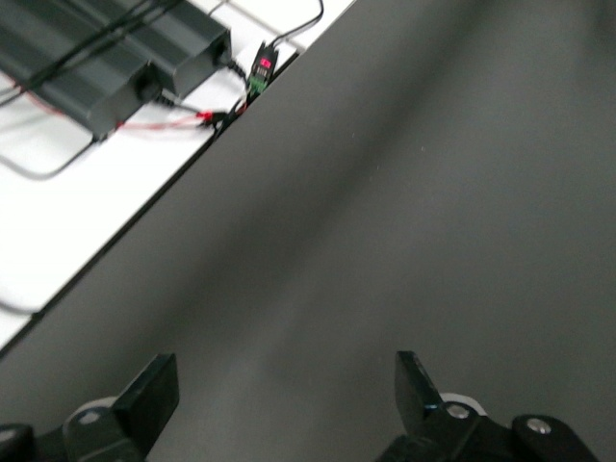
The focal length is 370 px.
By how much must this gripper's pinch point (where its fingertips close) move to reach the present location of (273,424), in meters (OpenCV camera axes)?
(-0.031, 0.149, 0.249)

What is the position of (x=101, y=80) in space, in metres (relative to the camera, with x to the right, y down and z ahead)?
(-0.268, -0.198, 0.473)

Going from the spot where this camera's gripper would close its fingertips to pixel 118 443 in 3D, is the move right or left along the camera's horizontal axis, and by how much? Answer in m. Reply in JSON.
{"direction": "left", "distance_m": 0.035}

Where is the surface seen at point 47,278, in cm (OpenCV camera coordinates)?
(-31.0, 5.1, 43.4)

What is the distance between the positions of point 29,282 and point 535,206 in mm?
694

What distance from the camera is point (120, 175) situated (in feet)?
1.62

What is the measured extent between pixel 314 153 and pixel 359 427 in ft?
1.19

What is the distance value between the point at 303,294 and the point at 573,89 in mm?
627

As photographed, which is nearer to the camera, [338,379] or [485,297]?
[338,379]

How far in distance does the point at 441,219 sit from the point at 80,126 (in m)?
0.52

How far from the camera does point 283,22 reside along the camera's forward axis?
0.63m

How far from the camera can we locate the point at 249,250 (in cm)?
47.9

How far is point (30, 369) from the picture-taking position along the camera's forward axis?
1.306 feet

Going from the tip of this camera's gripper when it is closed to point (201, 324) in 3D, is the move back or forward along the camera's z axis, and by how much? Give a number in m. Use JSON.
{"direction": "forward", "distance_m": 0.274}

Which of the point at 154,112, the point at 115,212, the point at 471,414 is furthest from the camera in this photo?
the point at 154,112

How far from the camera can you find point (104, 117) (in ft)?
1.59

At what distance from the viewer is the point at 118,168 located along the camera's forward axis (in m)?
0.50

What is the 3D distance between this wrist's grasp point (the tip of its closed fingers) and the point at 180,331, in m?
0.31

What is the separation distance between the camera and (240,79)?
572 millimetres

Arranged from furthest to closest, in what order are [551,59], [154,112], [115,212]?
[551,59], [154,112], [115,212]

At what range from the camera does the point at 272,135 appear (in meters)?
0.54

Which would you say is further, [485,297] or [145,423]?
[485,297]

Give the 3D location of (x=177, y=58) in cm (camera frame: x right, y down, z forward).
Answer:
(-18.1, -24.0, 50.3)

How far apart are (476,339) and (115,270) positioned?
462mm

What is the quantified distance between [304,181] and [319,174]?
2.4cm

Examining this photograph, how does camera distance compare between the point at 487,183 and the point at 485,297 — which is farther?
the point at 487,183

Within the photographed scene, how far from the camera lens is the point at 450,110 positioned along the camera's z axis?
611 mm
